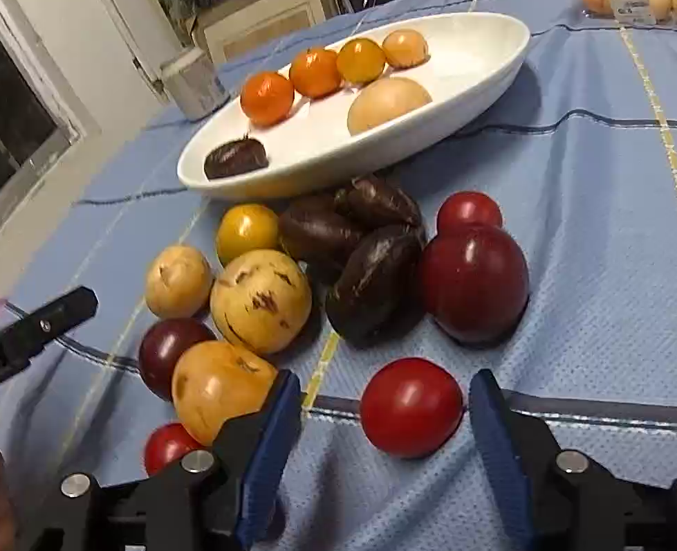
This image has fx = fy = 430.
which is deeper point [606, 444] or point [198, 415]
=> Point [198, 415]
Depth-wise, which is further back, point [617, 227] or point [65, 160]?
=> Point [65, 160]
What's the spatial distance between point [270, 138] and point [184, 33]?
=> 151.1 cm
Report the depth value at point [270, 138].
=> 32.1 cm
Which has the larger depth value, point [433, 23] or point [184, 33]?
=> Point [184, 33]
